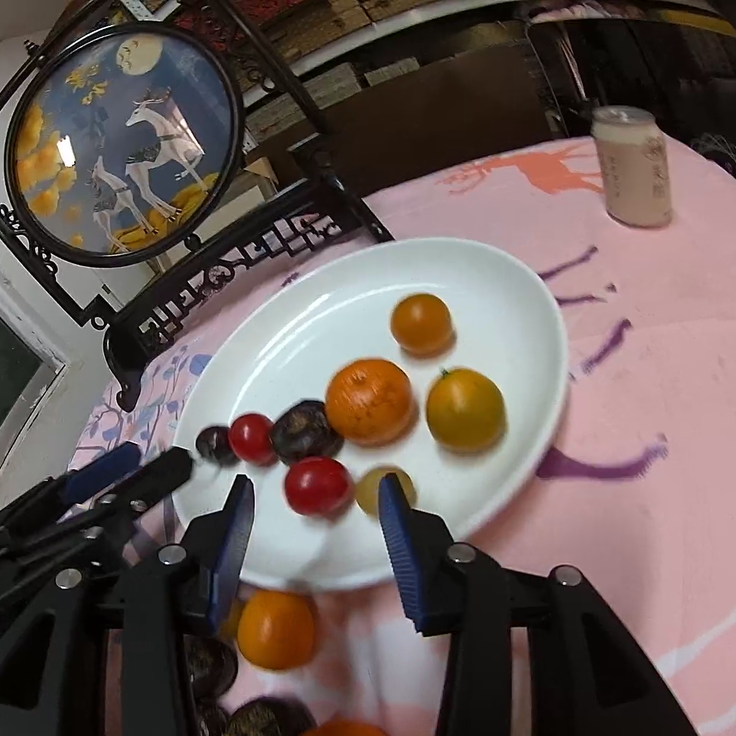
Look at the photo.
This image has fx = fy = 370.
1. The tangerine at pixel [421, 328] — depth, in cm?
approximately 20.1 centimetres
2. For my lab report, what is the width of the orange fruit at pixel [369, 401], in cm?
approximately 4.5 centimetres
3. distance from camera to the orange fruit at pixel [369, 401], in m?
approximately 0.176 metres
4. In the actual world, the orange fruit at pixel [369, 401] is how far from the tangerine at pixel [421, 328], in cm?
approximately 5.8 centimetres
